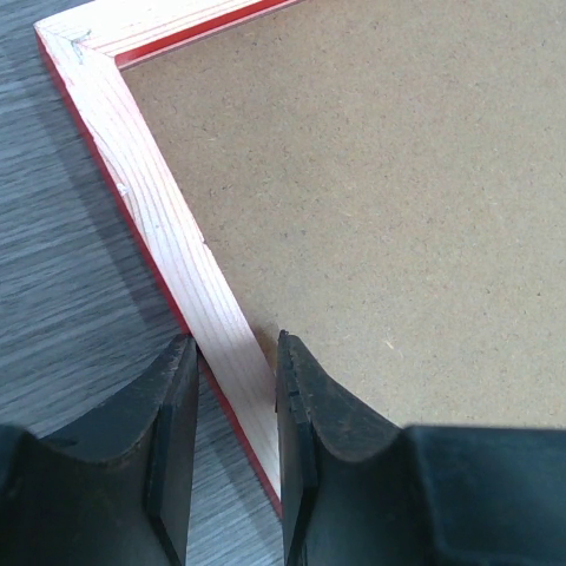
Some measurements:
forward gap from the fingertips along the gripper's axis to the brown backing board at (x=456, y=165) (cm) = 6.2
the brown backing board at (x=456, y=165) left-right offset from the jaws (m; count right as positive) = 0.076
